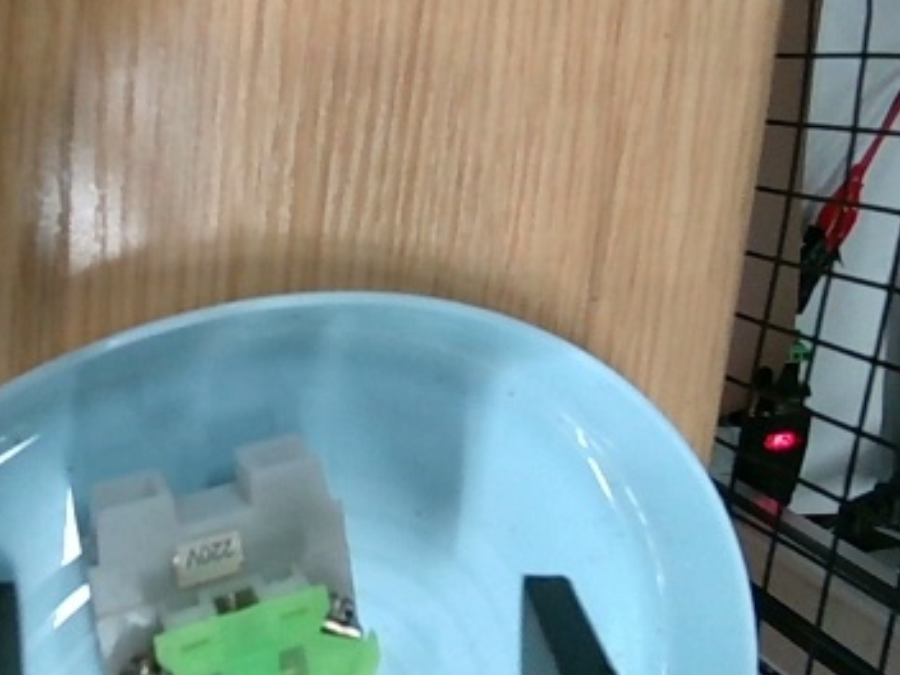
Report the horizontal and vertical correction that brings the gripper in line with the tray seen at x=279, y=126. right 0 centimetres, up 8 centimetres
